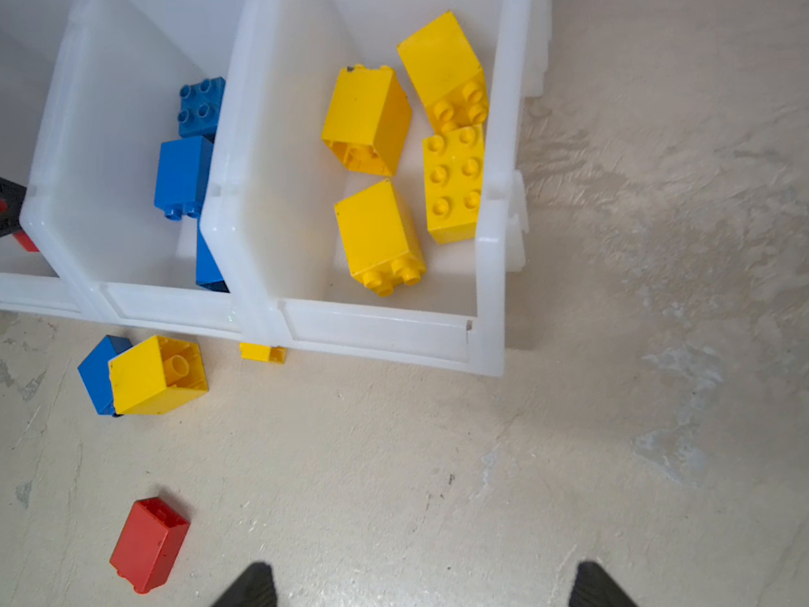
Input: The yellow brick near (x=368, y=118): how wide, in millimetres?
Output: For the yellow brick near (x=368, y=118), the width is 43 millimetres.
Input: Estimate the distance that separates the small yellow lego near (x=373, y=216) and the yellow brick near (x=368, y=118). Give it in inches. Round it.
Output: Measured in 3D, the distance from the small yellow lego near (x=373, y=216) to the yellow brick near (x=368, y=118) is 2 inches.
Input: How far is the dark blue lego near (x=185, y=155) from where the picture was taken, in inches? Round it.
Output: Measured from the camera, the dark blue lego near (x=185, y=155) is 10 inches away.
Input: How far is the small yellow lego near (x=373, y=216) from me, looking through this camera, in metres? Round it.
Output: In this image, the depth of the small yellow lego near (x=373, y=216) is roughly 0.21 metres.
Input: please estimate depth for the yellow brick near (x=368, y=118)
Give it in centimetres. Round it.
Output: From the lens, the yellow brick near (x=368, y=118) is about 22 centimetres away.
